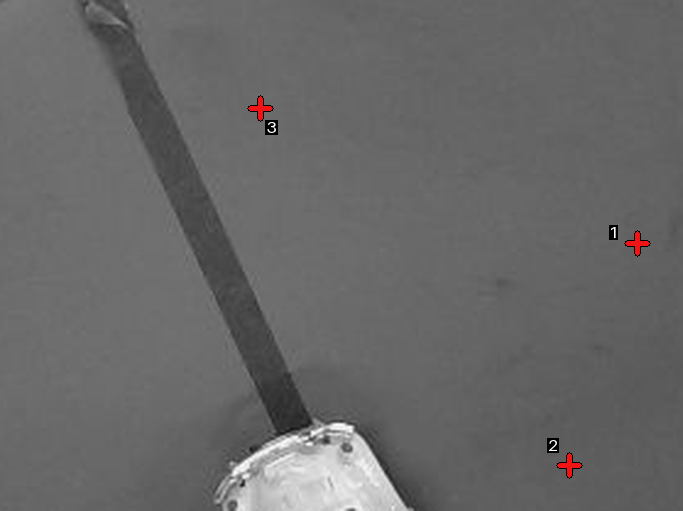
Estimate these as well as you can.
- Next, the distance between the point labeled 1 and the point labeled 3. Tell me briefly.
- Roughly 4 inches in a straight line.
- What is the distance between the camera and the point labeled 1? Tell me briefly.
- 12 inches or so.
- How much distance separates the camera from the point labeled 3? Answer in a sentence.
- I'd say 11 inches.
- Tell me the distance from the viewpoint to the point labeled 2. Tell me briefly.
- Estimated at 12 inches.
